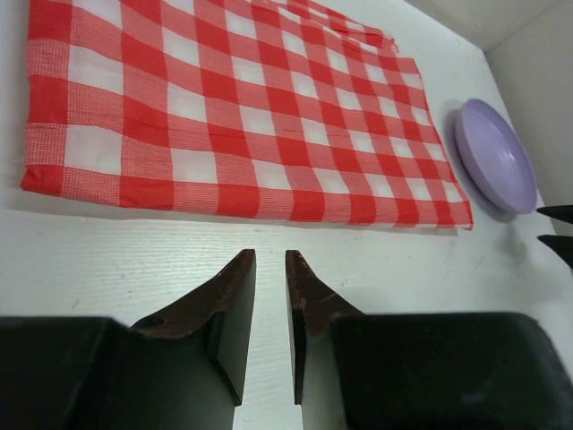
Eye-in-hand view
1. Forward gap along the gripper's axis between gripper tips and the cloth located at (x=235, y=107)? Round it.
About 18 centimetres.
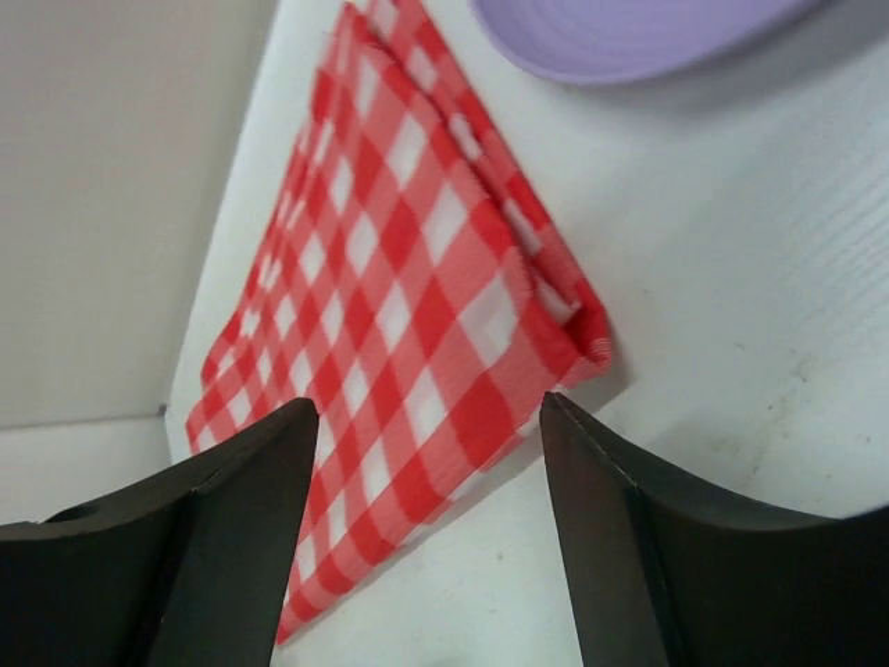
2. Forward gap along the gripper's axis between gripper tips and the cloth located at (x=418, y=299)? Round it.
About 11 centimetres.
